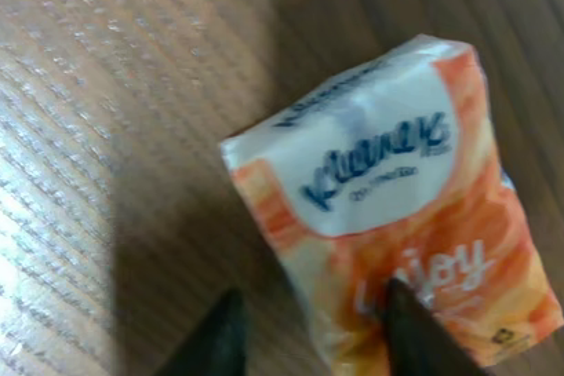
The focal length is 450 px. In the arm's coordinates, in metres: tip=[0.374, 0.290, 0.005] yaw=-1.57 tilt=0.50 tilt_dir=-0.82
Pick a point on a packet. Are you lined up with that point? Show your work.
Packet: at (374, 186)
Where the gripper would land: (303, 323)
Offset right in the image ≈ 0.008 m
Offset up in the image ≈ 0.031 m
Image right, in the arm's axes = (cos(yaw), sin(yaw)) = (cos(-1.57), sin(-1.57)) = (0.001, -1.000)
Image up, in the arm's axes = (-sin(yaw), cos(yaw)) = (1.000, 0.001)
Move = offset right · image right + offset up · image up = 0.008 · (0.001, -1.000) + 0.031 · (1.000, 0.001) = (0.031, -0.008) m
Goal = tip + move = (0.374, 0.290) + (0.031, -0.008) = (0.405, 0.282) m
Distance to move = √(0.031² + (-0.008)²) = 0.032 m
Lined up (within 0.02 m)? 0.032 ≥ 0.02, so no
